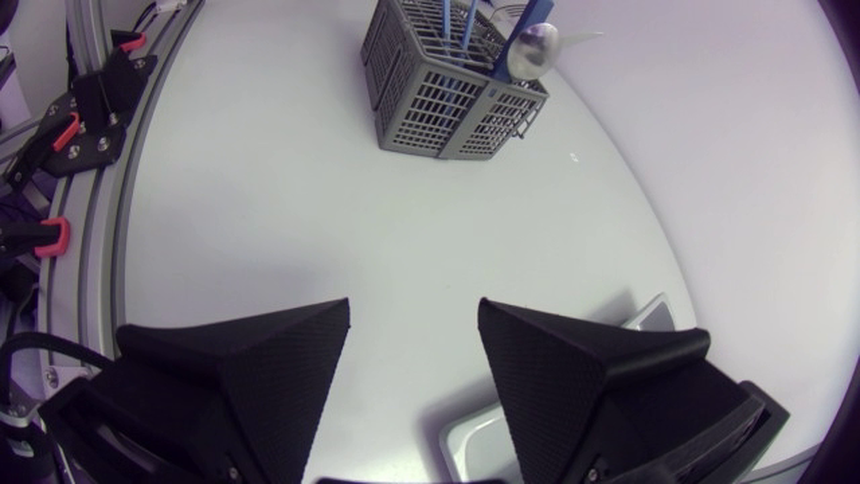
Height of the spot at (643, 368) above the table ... 20 cm
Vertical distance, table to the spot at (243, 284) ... 0 cm
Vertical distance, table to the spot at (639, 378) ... 19 cm
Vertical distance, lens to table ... 22 cm
